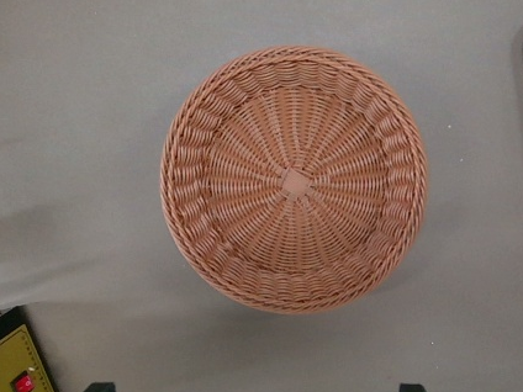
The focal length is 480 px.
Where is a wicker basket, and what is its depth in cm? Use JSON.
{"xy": [295, 169], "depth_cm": 55.8}
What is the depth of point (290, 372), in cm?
62.7
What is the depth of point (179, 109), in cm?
55.6
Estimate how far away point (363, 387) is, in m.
0.632
